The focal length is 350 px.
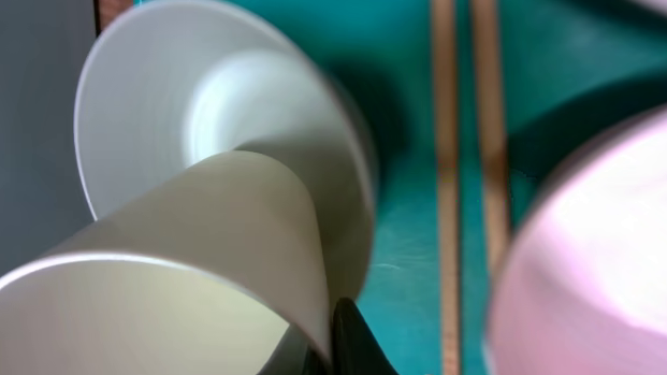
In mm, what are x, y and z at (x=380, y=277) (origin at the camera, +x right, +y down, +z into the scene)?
(20, 39, 151)

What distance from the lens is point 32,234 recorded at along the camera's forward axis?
18.0 centimetres

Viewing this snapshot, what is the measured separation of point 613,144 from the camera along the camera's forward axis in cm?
10.3

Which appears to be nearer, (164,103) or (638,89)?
(638,89)

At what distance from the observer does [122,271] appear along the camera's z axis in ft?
0.331

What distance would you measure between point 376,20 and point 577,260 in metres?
0.105

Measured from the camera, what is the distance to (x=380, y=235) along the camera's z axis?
145 mm

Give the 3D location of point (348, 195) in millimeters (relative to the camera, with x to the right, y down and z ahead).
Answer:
(6, 3, 140)

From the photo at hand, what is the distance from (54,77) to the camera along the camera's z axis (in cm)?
16.6

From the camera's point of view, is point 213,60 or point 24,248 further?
point 24,248

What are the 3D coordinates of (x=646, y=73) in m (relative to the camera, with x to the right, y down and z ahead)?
(0.086, -0.031, 0.097)

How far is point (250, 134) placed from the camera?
0.148 m

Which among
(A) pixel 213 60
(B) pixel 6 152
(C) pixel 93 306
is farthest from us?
(B) pixel 6 152

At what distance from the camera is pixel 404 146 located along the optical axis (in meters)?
0.129

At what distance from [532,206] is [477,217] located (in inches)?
0.70

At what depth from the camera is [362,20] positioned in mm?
121

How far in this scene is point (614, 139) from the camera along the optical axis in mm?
103

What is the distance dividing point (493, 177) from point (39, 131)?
20.8 cm

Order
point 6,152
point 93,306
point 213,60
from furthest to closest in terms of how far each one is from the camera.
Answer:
point 6,152, point 213,60, point 93,306

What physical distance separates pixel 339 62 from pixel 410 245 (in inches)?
2.99

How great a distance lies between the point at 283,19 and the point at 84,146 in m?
0.089

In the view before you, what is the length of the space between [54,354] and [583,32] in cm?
16.7
